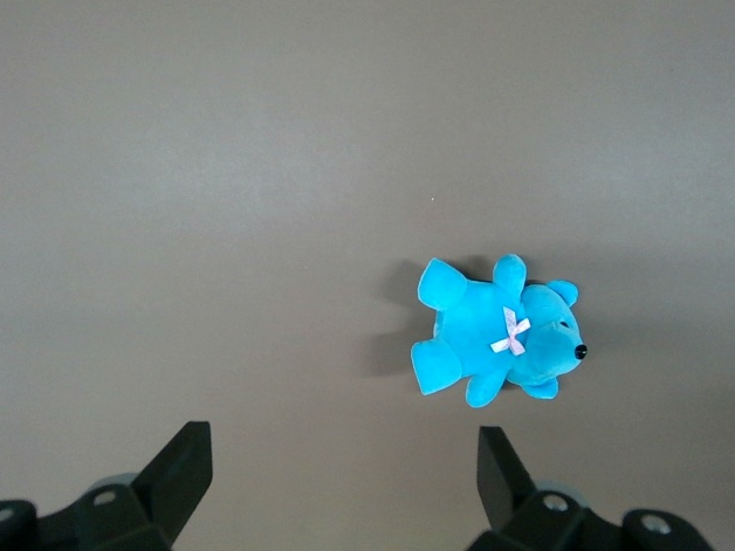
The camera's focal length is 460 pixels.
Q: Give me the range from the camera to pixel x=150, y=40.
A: The camera is 51.8 centimetres from pixel x=150, y=40.
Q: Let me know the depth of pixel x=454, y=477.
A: Pixel x=454, y=477 sits about 58.9 centimetres away.
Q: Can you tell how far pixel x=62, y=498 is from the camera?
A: It's about 65.3 centimetres away.
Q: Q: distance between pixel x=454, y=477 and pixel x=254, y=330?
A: About 32.3 centimetres.
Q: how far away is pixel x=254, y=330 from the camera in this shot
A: Roughly 56.8 centimetres from the viewpoint.
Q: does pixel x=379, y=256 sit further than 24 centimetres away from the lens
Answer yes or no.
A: yes
